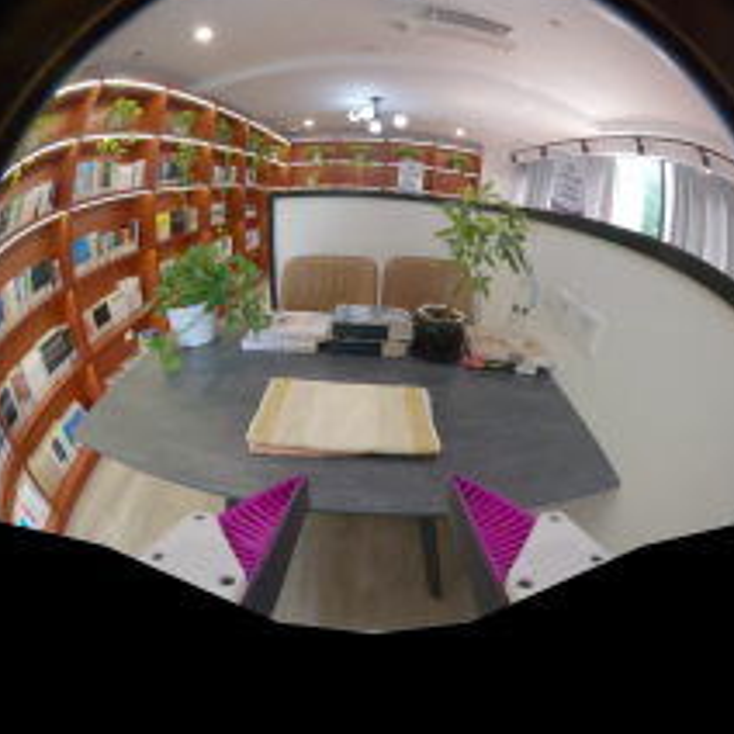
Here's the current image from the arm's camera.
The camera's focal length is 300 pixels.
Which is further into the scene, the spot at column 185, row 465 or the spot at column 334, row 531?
Looks like the spot at column 334, row 531.
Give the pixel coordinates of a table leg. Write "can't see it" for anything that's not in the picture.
column 431, row 555
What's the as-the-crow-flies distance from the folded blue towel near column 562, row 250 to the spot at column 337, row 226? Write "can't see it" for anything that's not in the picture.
can't see it
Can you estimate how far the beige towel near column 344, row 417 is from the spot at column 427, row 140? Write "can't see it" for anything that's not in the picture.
Around 498.4 centimeters.
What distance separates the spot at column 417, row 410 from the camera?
57.2 centimeters, roughly.
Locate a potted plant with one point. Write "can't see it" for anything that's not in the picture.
column 202, row 296
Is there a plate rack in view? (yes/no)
No
